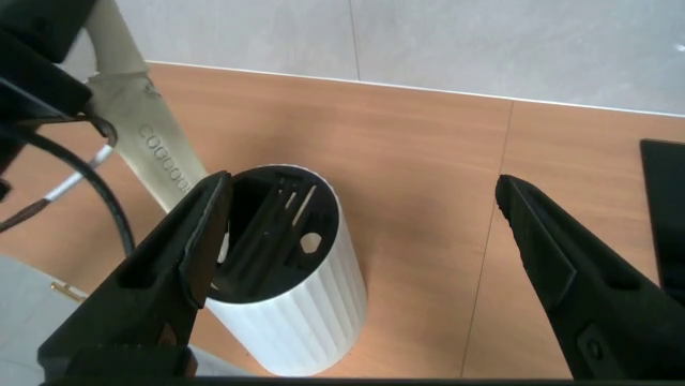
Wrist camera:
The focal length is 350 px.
I want to know how far pixel <353, 285> is from the camera. Reply in plain English.

Estimated at 0.354 m.

What depth would a depth sensor at the camera report for pixel <484, 211>? Reply in plain English.

Depth: 0.487 m.

Guess how far pixel <584, 341> is from the lens. Reply in plain English.

The camera is 0.080 m from pixel <584, 341>.

Depth to pixel <551, 76>, please. Reply in plain English.

I'd estimate 0.551 m.

Please report the distance between the lens and pixel <488, 127>. Reply in plain English.

Roughly 0.594 m from the viewpoint.

Estimate how far pixel <541, 326> lies from pixel <353, 285> in the physical scene. Reply in plain English.

Somewhere around 0.213 m.

depth of pixel <261, 65>
Reply in plain English.

0.800 m.

